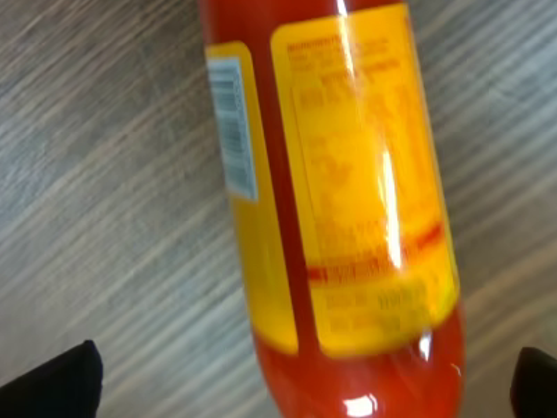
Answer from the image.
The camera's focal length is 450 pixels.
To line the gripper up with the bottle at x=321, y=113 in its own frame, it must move 2 in up.
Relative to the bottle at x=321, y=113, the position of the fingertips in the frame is lower.
